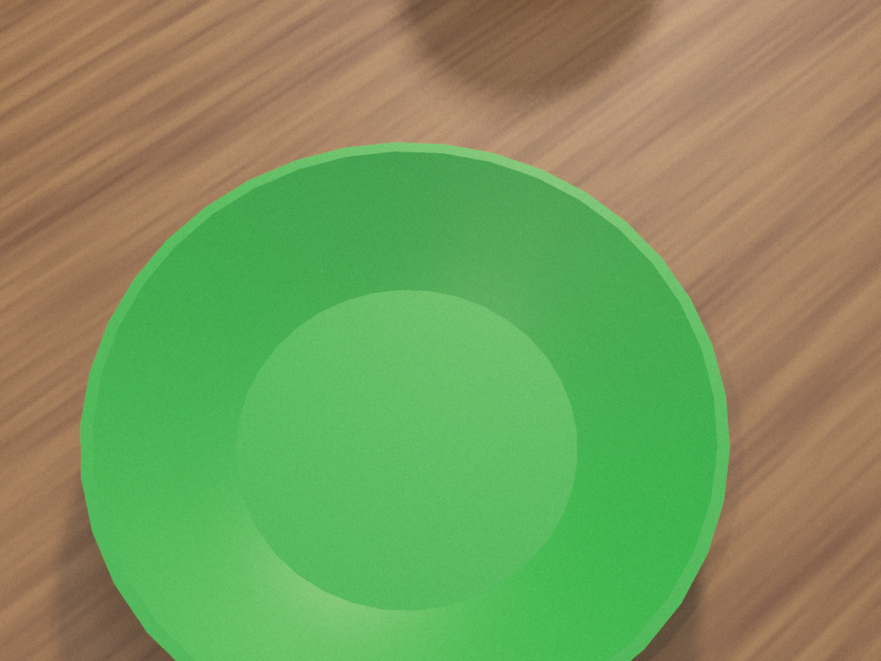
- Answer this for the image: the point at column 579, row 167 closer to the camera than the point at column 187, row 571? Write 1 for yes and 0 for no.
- 0
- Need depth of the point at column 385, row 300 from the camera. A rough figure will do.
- 33cm
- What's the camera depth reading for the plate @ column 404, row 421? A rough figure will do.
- 32cm
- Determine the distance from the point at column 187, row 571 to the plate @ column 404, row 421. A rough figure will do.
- 7cm
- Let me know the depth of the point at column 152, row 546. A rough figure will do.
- 28cm
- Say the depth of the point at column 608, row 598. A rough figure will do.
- 28cm
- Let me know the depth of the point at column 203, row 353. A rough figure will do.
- 32cm
